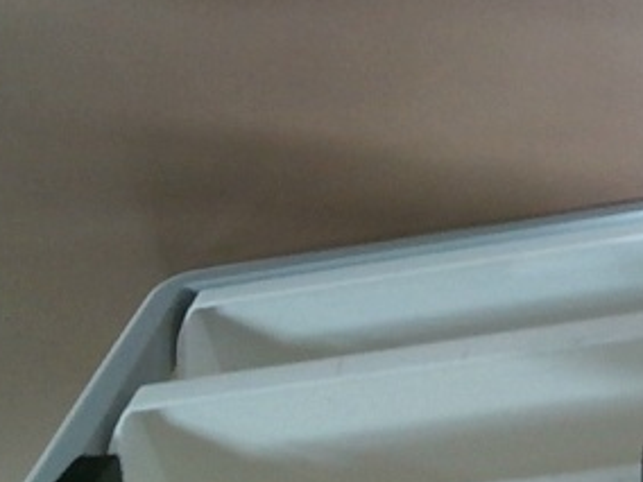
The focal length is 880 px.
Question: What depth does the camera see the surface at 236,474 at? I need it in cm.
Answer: 28.7 cm from the camera.

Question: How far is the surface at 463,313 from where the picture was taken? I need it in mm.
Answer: Its depth is about 322 mm.

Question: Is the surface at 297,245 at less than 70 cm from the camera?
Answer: Yep.

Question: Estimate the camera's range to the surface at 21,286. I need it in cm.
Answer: Approximately 37.8 cm.

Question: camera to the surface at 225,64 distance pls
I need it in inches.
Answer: Roughly 12.6 in from the viewpoint.

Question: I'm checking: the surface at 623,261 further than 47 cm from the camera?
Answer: Nope.

